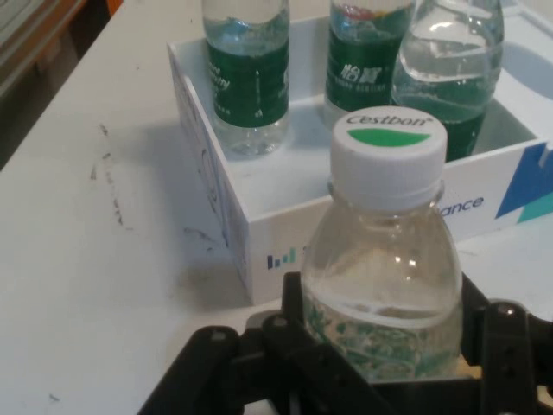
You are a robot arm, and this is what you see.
Q1. Is the bottle at (384, 260) or the box at (260, 225) the nearer one?
A1. bottle

Q2. Where along the depth axis is the spot at (403, 181), counting from the camera, in inches? Leave out the unit.
A2. 5.6

Q3. Could you figure out which of the spot at (111, 136) and the spot at (225, 50) is farther away?
A3. spot at (111, 136)

Q4. Could you estimate how far the spot at (178, 84) is from the camera, in inches? Leave out the unit.
A4. 16.0

Q5. Which is nearer to the camera, would you say: the spot at (375, 40) or the spot at (426, 334)?
A5. spot at (426, 334)

